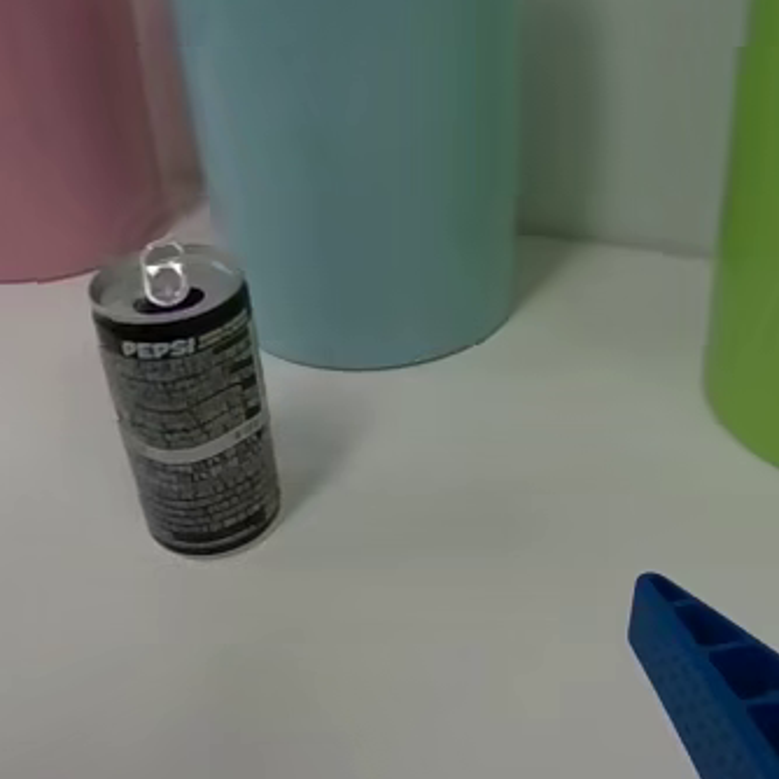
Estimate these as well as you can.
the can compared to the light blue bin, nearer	the can
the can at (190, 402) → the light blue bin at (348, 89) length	14.5 cm
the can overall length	11.4 cm
